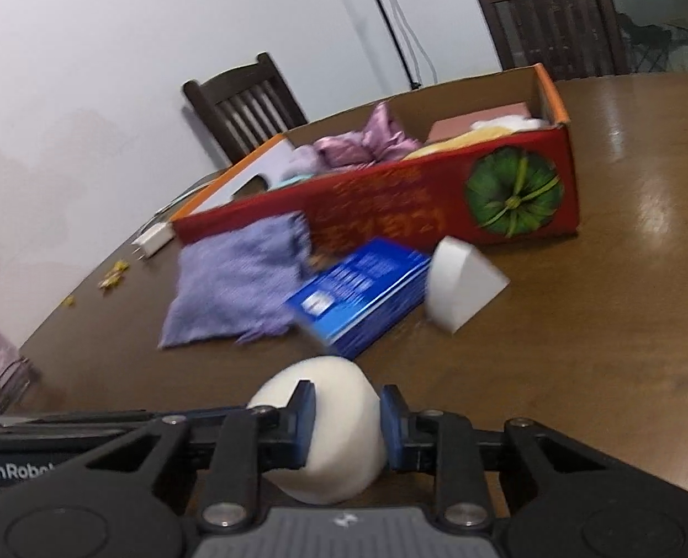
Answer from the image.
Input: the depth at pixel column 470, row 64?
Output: 166.9 cm from the camera.
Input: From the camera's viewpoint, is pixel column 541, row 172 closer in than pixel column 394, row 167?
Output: Yes.
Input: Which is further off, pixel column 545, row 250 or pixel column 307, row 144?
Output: The farther one is pixel column 307, row 144.
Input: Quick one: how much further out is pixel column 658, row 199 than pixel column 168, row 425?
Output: Around 13.0 cm deeper.
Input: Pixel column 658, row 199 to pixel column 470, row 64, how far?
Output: Roughly 177.8 cm.
